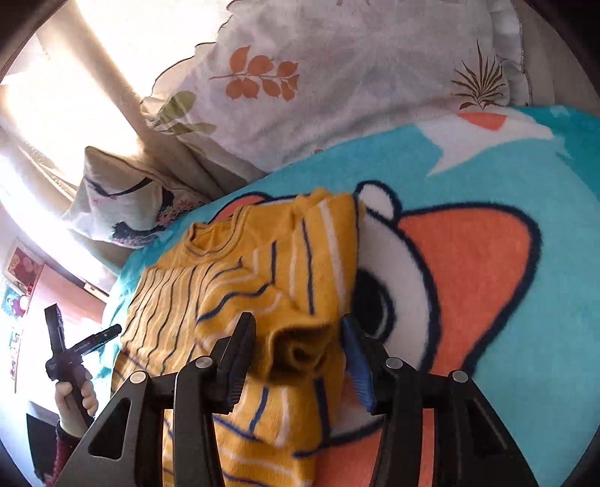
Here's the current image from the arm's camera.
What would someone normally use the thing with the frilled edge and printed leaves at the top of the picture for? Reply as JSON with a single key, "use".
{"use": "resting the head on while lying in bed"}
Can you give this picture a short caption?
Striped yellow top on a bed
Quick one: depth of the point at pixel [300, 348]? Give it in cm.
approx. 10.4 cm
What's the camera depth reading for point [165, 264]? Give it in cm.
approx. 34.2 cm
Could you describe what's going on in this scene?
A mustard-yellow garment with dark and white stripes lies on a bright blue blanket with a bold cartoon design, with black gripper fingers reaching in from the bottom. Pillows with printed designs and pale curtains are behind it. On the left, a hand holds another black device.
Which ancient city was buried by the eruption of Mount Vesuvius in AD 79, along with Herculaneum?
Pompeii
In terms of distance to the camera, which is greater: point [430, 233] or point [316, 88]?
point [316, 88]
